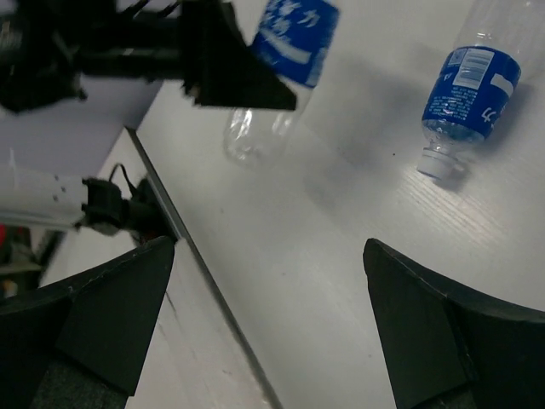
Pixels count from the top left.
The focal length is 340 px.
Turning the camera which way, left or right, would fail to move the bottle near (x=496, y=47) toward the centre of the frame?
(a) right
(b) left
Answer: (b) left
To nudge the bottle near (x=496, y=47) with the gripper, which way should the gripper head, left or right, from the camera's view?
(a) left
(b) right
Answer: (b) right
